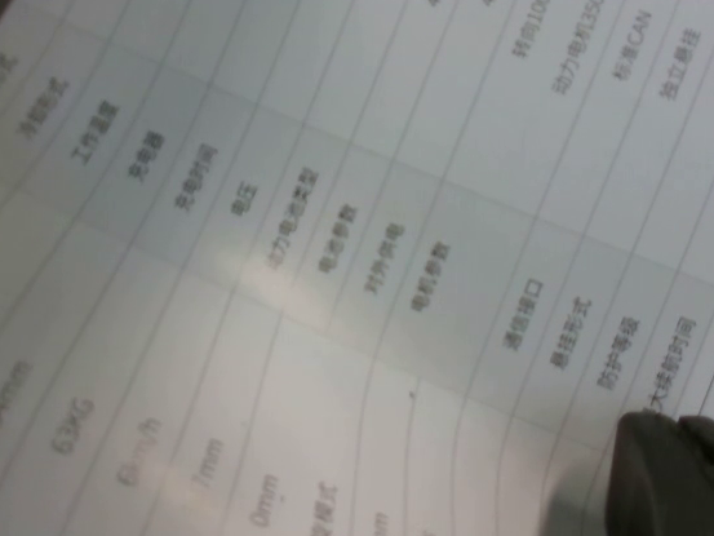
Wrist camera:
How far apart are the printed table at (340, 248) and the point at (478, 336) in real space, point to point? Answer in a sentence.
That's roughly 2.5 cm.
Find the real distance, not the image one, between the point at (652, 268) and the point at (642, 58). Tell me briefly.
Roughly 3.2 cm in a straight line.
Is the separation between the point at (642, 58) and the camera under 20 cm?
Yes
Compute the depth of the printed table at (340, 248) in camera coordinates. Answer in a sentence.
Its depth is about 11.7 cm.
